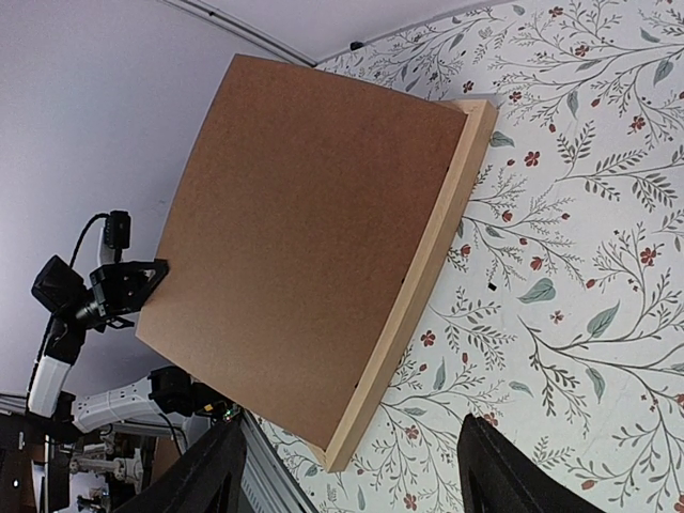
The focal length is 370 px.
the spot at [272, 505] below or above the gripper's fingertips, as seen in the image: below
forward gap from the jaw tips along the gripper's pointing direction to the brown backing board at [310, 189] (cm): 32
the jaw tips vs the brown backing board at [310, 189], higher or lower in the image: lower
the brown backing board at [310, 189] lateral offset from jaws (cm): left by 4
